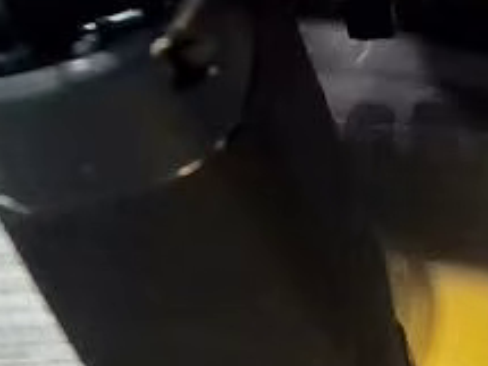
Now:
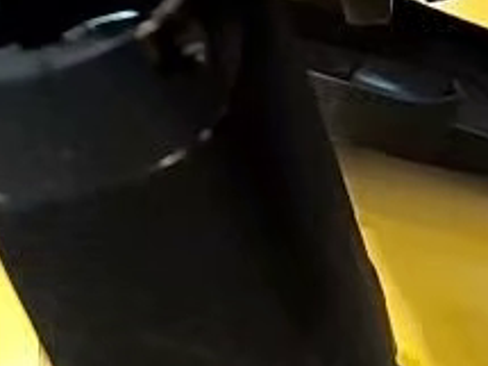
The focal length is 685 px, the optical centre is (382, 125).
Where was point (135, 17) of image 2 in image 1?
on the gripper
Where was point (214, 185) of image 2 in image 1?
on the gripper
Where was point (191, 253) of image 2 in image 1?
on the gripper
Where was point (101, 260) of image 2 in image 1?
on the gripper
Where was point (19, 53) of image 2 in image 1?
on the gripper
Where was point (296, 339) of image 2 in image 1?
on the gripper
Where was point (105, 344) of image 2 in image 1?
on the gripper
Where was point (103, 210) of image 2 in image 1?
on the gripper
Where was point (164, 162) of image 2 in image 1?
on the gripper
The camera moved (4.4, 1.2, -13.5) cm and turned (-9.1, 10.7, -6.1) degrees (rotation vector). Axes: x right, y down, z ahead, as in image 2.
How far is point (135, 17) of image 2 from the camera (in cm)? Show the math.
Same point in image 1: it moves with the camera, so can't triangulate
Depth ≈ 6.0 cm
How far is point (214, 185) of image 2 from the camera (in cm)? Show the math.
Same point in image 1: it moves with the camera, so can't triangulate
Depth ≈ 6.6 cm
